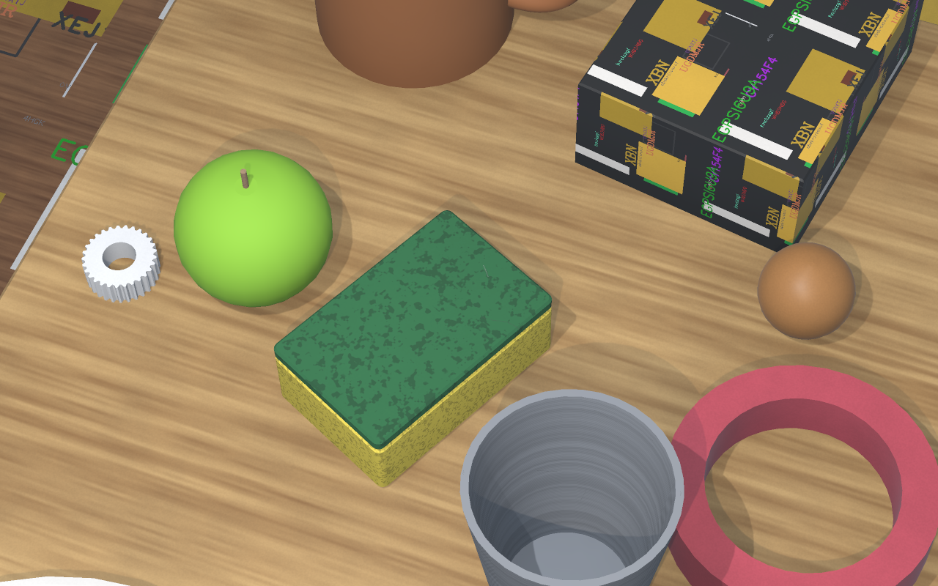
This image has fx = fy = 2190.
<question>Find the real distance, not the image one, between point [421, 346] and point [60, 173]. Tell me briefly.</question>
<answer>101.3 cm or so.</answer>
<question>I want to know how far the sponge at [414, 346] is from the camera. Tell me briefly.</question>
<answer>86.3 cm from the camera.</answer>
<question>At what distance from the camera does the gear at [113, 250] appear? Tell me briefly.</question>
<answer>It's roughly 92.8 cm from the lens.</answer>
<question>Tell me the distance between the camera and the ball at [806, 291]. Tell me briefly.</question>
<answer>Estimated at 87.6 cm.</answer>
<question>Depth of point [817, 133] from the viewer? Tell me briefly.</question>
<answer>89.3 cm or so.</answer>
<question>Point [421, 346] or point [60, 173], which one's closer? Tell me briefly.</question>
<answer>Looks like point [421, 346].</answer>
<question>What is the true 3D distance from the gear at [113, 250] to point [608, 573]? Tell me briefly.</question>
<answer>It comes to 25.4 cm.</answer>
